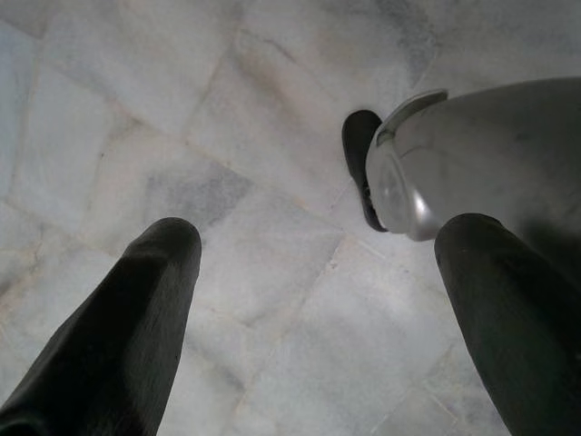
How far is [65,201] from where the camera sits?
62.8 cm

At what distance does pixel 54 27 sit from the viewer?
1.845 feet

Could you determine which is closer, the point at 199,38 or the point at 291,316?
the point at 199,38

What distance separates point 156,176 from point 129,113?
10.7 centimetres

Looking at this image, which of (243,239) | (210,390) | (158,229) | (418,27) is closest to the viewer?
(158,229)

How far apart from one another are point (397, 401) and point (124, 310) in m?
0.700

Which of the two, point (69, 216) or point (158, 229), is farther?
point (69, 216)

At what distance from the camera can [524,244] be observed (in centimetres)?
7.9

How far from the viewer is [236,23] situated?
0.538 meters

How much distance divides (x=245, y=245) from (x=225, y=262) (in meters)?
0.048

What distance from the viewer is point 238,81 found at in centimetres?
55.7

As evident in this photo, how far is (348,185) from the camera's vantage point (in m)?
0.577

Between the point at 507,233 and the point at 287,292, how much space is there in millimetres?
560

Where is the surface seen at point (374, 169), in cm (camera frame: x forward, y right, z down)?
(29.6, 6.5, -3.9)

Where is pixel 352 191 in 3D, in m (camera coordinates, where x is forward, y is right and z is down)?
(0.579, 0.093, -0.042)

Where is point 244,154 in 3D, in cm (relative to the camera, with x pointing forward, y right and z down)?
(58.2, -7.7, -10.0)

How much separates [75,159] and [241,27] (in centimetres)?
34.7

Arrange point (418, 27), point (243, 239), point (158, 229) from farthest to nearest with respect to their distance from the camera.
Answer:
point (243, 239), point (418, 27), point (158, 229)

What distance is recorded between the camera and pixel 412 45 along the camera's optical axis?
1.722 ft

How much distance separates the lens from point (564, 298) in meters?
0.063

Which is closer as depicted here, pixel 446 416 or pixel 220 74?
pixel 220 74

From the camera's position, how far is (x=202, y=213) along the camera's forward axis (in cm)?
61.1

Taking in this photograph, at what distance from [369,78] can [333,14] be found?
10.4 centimetres
